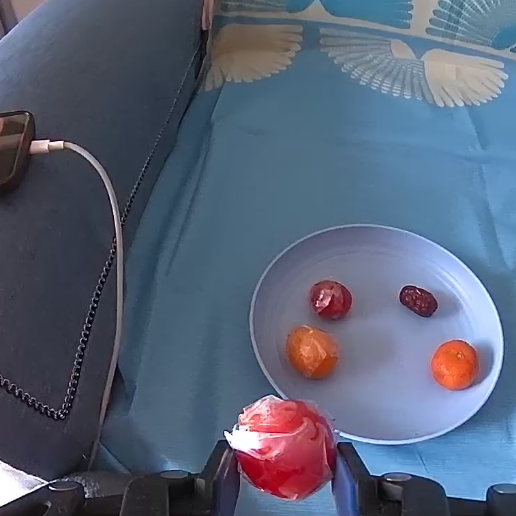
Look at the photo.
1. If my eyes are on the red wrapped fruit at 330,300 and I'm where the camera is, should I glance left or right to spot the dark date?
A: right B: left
A: right
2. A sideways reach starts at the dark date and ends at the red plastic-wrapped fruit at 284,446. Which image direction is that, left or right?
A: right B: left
B: left
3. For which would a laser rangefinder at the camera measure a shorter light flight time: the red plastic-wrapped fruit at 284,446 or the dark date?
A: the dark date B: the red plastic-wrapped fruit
B: the red plastic-wrapped fruit
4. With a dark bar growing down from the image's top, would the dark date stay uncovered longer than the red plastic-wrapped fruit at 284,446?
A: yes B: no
B: no
